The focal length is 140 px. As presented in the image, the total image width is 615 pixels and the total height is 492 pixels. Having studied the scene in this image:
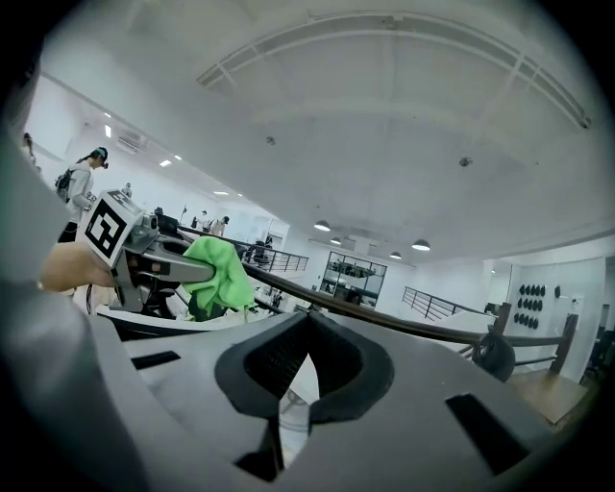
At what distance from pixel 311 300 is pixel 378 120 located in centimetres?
291.6

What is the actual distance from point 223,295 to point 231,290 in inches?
0.62

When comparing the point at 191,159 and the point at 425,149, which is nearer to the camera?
the point at 425,149

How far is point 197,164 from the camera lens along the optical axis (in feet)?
8.282

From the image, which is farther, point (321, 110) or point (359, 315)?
point (321, 110)

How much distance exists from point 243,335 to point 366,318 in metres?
0.901

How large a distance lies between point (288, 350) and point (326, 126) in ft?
10.222

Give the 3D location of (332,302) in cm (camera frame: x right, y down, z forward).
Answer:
(15.2, 38.6, 87.5)

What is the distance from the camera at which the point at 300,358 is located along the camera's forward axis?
0.307 ft

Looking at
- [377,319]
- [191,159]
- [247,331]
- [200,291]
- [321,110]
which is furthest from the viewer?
[191,159]

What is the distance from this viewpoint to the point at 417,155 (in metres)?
2.242

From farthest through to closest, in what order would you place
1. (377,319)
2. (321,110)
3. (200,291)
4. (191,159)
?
1. (191,159)
2. (321,110)
3. (377,319)
4. (200,291)

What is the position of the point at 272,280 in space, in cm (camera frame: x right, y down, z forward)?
(-26.3, 28.5, 103.4)

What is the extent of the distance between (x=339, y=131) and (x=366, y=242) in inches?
201.44

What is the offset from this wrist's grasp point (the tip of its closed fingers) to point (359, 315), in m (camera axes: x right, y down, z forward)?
(0.319, 0.395, 0.686)

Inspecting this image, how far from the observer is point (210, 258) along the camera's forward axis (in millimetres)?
198

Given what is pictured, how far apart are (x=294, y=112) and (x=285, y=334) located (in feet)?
9.873

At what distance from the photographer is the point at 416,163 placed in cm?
243.3

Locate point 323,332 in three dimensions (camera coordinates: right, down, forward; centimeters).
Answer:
(1.0, 6.2, 8.9)

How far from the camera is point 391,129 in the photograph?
1.986 meters

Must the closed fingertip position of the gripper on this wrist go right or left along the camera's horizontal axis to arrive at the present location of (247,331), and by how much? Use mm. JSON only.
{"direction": "left", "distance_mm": 29}

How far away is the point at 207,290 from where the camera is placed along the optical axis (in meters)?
0.198

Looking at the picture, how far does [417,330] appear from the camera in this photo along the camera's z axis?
2.156ft

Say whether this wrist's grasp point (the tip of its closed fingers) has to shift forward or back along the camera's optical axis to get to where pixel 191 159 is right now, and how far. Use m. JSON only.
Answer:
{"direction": "forward", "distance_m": 2.252}

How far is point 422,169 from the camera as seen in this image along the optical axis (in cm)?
249.0

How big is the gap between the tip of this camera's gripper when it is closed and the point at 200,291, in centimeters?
19.2

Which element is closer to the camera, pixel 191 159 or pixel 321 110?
pixel 321 110
